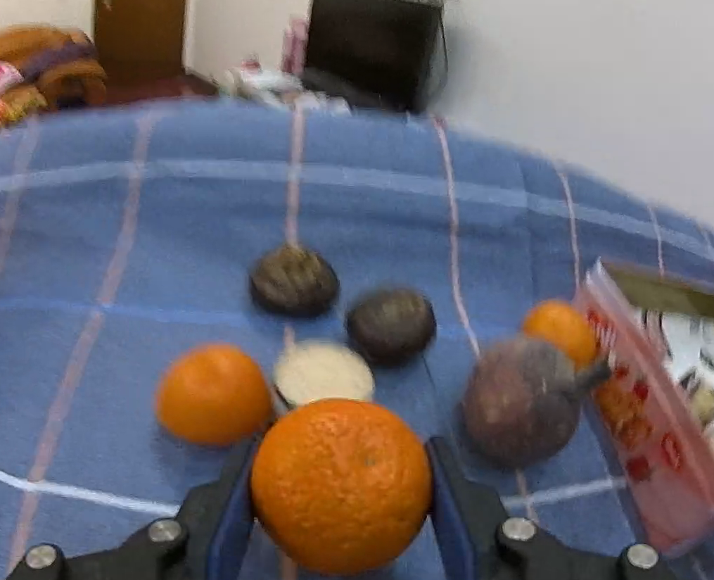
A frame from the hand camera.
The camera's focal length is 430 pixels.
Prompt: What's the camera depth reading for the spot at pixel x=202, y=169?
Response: About 0.231 m

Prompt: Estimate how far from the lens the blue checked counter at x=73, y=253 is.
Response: About 0.204 m

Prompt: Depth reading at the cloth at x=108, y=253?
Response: About 0.208 m

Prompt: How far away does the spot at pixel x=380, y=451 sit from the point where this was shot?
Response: About 0.096 m

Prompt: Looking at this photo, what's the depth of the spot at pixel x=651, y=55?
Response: About 0.844 m

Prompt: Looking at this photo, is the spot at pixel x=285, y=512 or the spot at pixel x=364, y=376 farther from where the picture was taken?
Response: The spot at pixel x=364, y=376

